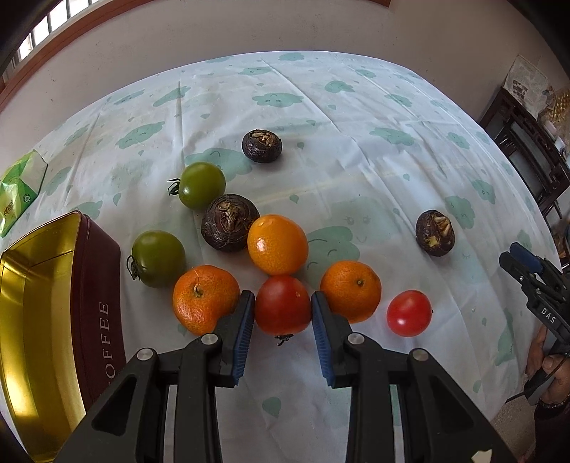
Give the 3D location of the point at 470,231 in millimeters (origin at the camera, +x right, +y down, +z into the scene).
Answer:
(204, -11, 175)

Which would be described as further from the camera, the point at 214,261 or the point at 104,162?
the point at 104,162

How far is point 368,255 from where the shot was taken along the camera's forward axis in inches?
6.09

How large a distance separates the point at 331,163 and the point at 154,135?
8.22 inches

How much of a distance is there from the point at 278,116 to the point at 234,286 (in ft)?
0.675

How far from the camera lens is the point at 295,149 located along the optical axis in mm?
201

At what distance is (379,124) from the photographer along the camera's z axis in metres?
0.240

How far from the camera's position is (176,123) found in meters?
0.218

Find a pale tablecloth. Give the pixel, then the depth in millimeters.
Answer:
(356, 160), 200 millimeters

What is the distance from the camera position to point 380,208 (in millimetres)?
175

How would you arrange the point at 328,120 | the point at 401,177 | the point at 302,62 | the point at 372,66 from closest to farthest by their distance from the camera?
the point at 401,177, the point at 328,120, the point at 302,62, the point at 372,66

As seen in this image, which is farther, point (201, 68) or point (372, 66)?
point (372, 66)

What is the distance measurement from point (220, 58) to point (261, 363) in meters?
0.540

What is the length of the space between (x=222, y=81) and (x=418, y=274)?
14.74 inches

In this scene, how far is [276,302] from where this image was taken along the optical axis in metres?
0.104

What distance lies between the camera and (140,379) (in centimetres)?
4.8

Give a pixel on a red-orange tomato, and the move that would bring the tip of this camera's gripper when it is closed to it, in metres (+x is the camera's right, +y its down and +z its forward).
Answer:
(283, 303), offset (0.000, -0.005, -0.027)

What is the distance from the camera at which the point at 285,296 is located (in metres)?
0.105

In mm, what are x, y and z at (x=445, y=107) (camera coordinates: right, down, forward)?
(385, -321, 339)
